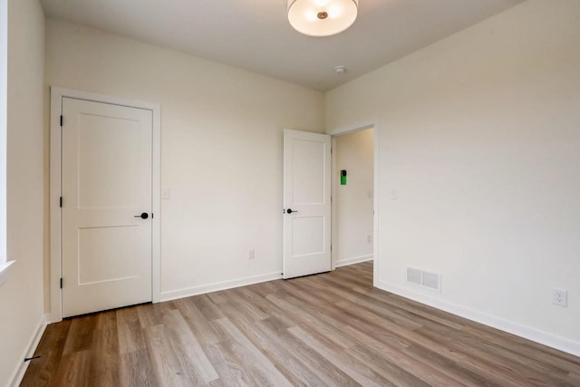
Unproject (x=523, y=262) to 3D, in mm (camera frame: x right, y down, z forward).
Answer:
(1910, 564, 2293)

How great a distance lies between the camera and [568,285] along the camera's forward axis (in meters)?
2.07

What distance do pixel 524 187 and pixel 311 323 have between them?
2.12m

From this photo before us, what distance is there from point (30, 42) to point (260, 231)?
2755 mm

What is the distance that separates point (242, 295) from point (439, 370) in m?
2.03

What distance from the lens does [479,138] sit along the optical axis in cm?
256

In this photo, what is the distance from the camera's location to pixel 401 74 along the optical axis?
3.23 metres

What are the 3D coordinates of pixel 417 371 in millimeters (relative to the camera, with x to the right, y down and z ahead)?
(833, 1162, 1833)

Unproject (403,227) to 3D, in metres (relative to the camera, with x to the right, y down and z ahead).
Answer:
(1.31, 0.40, 3.21)

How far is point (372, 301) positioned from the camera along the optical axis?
3039 millimetres

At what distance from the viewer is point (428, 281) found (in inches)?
117

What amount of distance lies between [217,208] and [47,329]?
182cm

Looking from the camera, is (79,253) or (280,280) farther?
(280,280)

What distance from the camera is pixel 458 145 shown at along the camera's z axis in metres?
2.72

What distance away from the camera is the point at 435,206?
2.91 metres

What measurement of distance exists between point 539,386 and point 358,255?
3.03 meters

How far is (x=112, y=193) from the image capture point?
9.05ft

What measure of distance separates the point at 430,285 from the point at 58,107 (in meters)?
3.98

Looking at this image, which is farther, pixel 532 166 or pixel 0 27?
pixel 532 166

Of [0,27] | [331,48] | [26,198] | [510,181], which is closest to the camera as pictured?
[0,27]

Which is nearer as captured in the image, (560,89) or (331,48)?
(560,89)

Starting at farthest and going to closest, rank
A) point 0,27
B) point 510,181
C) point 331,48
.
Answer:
1. point 331,48
2. point 510,181
3. point 0,27

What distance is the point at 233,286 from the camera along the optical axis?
11.4ft
